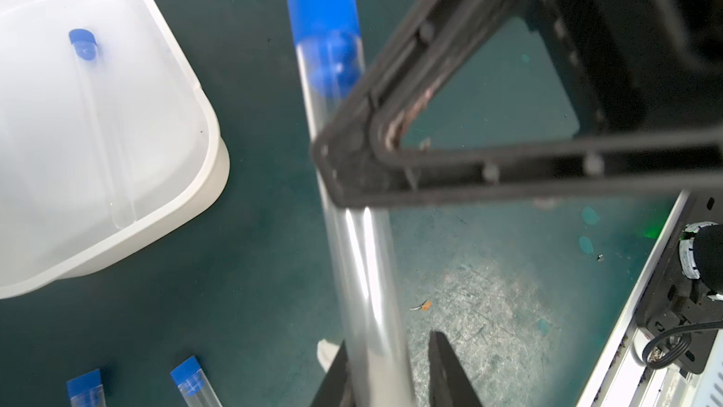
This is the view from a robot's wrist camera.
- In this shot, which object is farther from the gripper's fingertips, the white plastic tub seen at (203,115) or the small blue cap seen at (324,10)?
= white plastic tub
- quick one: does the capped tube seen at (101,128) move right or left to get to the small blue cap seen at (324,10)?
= right
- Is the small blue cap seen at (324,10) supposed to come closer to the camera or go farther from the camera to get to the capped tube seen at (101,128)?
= farther
